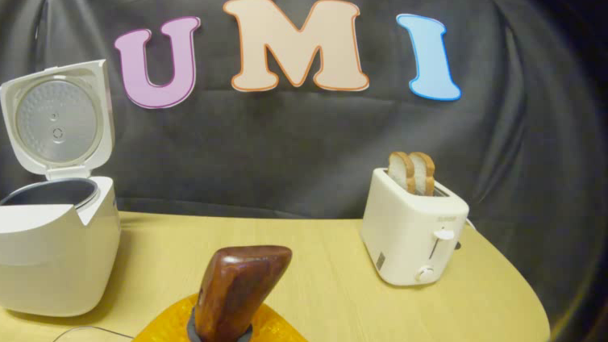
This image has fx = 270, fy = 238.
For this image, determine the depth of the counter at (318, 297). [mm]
348 mm

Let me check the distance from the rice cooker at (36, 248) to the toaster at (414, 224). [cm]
46.8 cm

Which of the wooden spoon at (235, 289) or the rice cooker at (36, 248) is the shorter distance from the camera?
the wooden spoon

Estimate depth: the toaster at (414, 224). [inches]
13.9 in

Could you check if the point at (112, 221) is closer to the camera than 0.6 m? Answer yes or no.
yes

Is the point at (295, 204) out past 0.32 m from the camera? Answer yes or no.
yes

